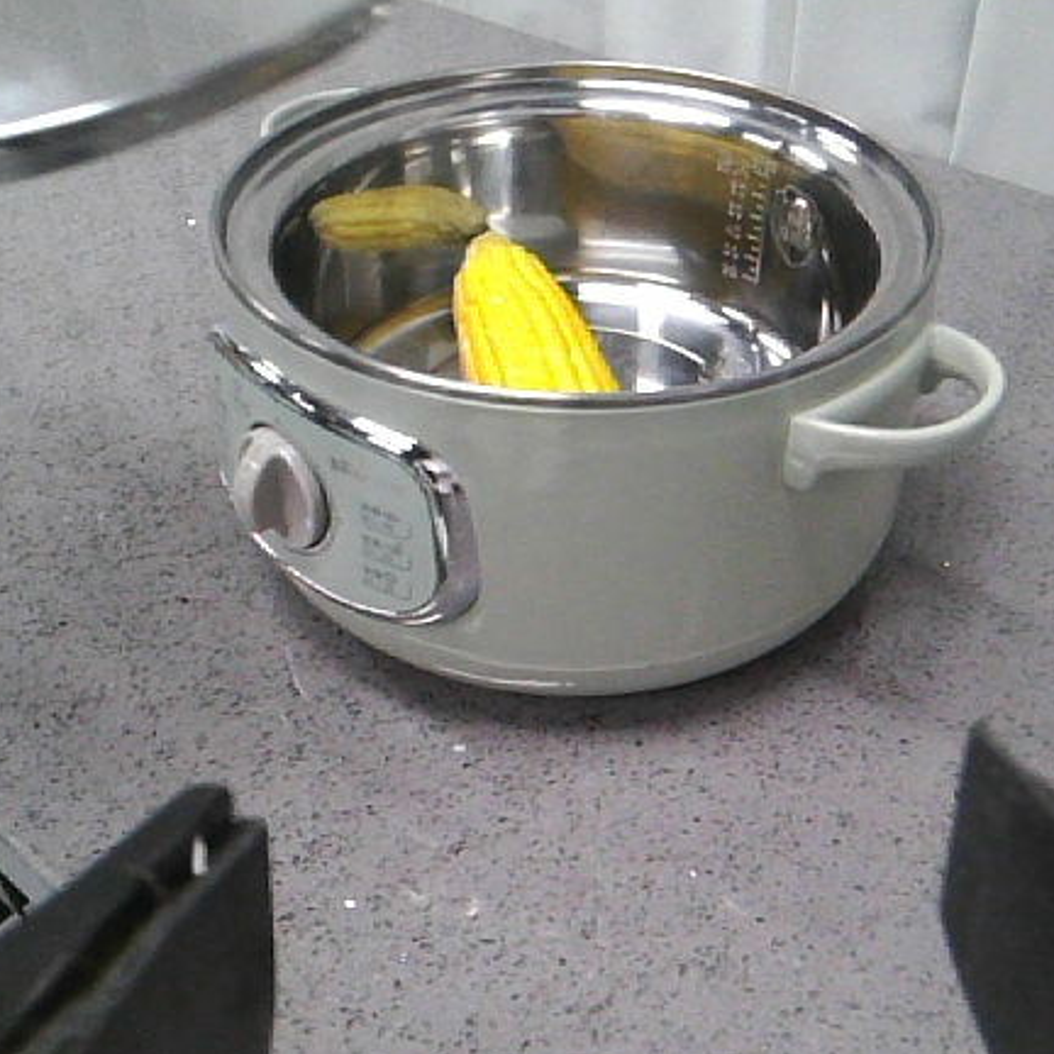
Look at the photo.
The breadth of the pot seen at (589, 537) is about 23.0 cm.
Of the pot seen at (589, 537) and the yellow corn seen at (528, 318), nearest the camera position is the pot.
